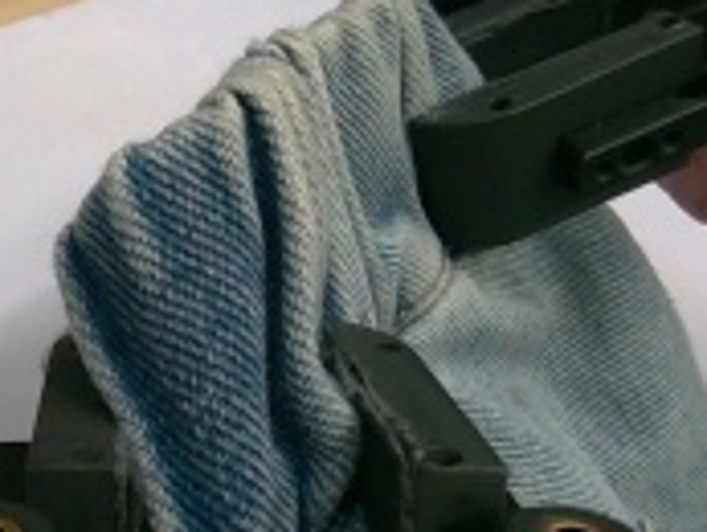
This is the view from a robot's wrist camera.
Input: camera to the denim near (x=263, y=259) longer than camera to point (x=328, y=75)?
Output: nope
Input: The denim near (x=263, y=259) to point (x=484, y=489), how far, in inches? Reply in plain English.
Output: Going straight from the denim near (x=263, y=259) to point (x=484, y=489) covers 1.2 in.
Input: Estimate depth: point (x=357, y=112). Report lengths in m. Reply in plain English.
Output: The estimated depth of point (x=357, y=112) from the camera is 0.121 m.
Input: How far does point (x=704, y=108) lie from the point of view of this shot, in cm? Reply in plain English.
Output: The camera sees point (x=704, y=108) at a depth of 13.8 cm.
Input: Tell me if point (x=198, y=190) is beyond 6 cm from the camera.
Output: yep
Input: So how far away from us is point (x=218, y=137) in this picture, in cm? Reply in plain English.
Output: The z-distance from the camera to point (x=218, y=137) is 9.0 cm.
